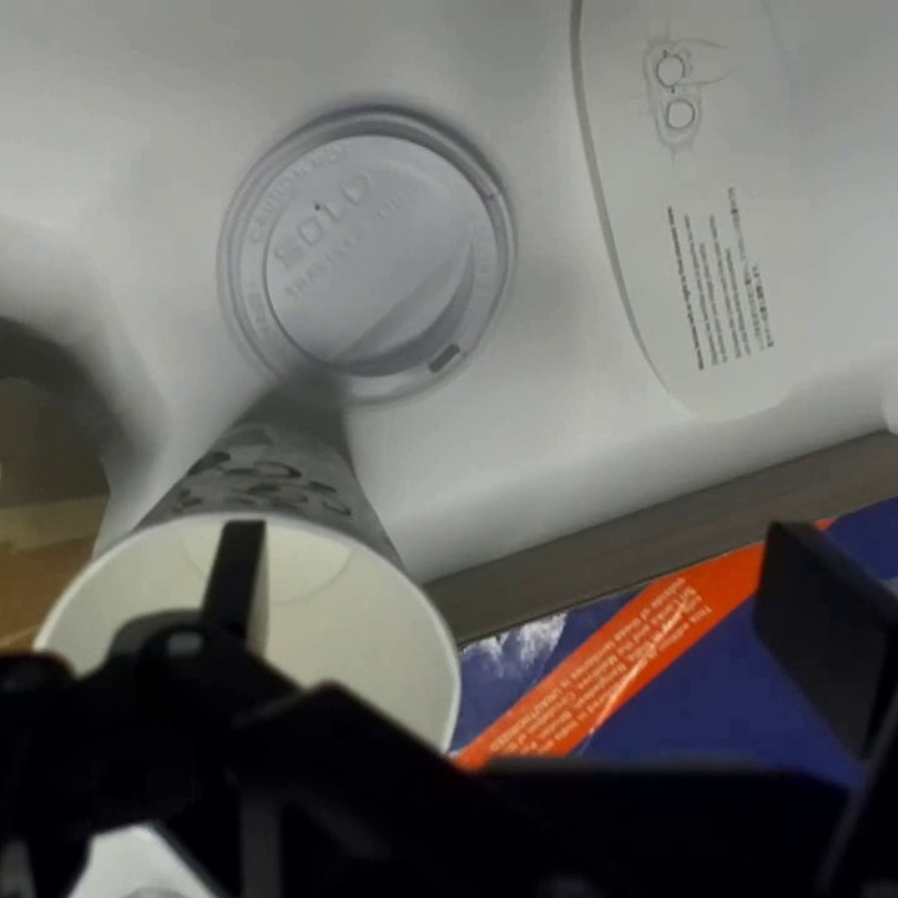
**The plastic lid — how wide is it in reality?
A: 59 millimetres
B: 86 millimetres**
B

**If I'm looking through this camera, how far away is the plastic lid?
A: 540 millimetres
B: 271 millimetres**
B

